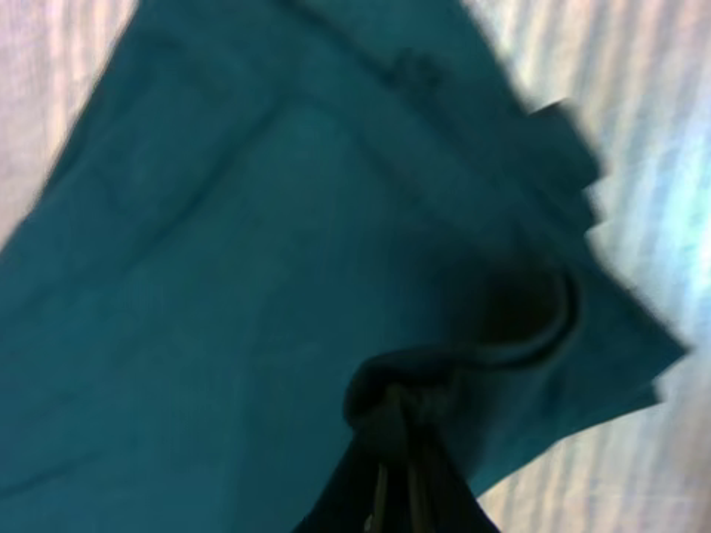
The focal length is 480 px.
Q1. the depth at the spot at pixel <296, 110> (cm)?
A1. 16.2 cm

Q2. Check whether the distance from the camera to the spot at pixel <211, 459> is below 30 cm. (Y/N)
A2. Y

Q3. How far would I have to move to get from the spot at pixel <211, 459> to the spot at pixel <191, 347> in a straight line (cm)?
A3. 5.3 cm

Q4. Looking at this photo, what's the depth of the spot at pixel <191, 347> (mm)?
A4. 201 mm

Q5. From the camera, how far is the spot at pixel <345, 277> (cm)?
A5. 17.5 cm

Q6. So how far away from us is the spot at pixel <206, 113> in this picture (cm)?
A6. 16.9 cm

